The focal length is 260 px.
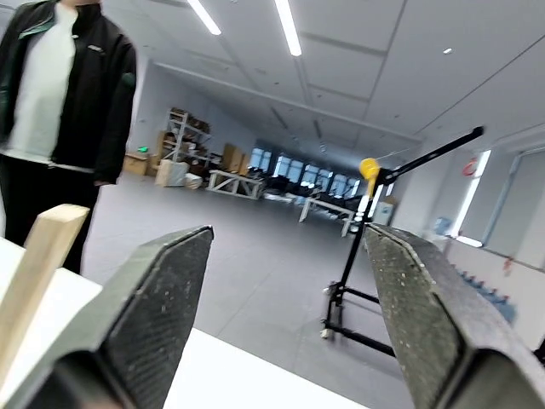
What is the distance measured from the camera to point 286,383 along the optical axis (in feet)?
1.34

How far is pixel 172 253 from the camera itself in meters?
0.07

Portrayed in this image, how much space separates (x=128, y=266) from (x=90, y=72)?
116.7 cm

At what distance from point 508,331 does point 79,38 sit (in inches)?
49.43

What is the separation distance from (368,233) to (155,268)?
7.4 centimetres

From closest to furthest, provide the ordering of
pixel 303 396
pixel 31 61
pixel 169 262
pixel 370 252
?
pixel 169 262 → pixel 370 252 → pixel 303 396 → pixel 31 61

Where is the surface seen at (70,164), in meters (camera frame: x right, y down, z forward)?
(-0.777, -0.192, 0.947)

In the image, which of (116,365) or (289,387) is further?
(289,387)

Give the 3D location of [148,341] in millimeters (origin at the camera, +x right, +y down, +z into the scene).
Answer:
(-31, 29, 61)

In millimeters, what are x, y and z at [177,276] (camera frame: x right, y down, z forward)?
(-30, 17, 74)

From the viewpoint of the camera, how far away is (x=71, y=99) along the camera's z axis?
888mm

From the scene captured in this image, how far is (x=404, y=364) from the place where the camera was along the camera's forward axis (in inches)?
2.83

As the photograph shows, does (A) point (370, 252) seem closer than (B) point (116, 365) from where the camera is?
No

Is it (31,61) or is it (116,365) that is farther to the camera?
(31,61)

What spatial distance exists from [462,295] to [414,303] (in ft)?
0.04

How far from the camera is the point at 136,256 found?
6.8 cm

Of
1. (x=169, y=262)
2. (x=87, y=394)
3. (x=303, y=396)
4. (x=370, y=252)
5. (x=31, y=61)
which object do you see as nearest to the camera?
(x=87, y=394)

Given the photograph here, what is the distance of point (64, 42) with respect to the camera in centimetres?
83.8

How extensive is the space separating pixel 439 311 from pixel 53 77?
1.22m

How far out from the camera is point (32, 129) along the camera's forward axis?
0.86 metres

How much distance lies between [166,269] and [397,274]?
0.07 metres

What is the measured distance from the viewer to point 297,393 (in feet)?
1.30

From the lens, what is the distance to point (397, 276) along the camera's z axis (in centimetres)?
7.6
